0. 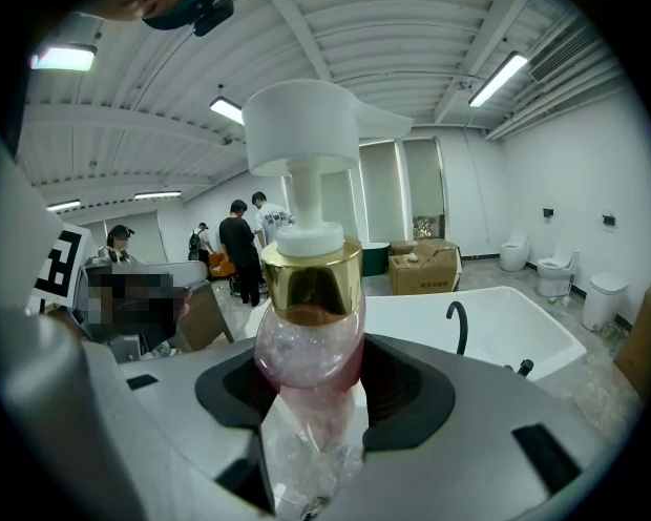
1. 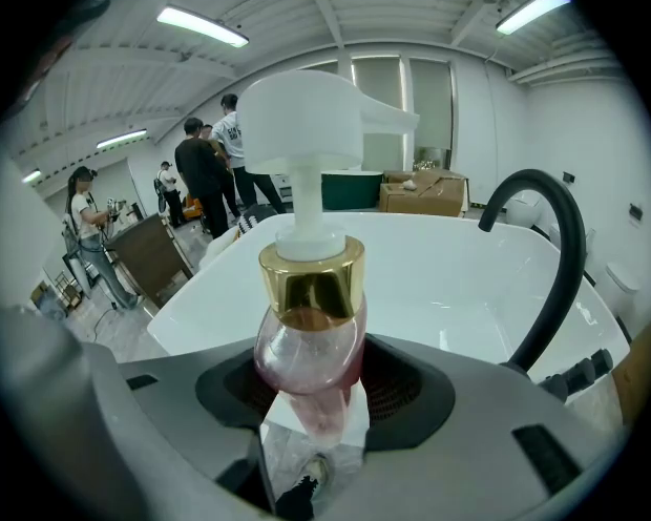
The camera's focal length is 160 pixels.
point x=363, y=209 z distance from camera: 2.14 m
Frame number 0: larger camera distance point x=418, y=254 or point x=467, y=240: point x=467, y=240
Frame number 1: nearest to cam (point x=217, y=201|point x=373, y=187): point x=217, y=201
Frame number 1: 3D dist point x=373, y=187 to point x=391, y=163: 0.70 m
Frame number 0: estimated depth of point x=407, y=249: 2.14 m
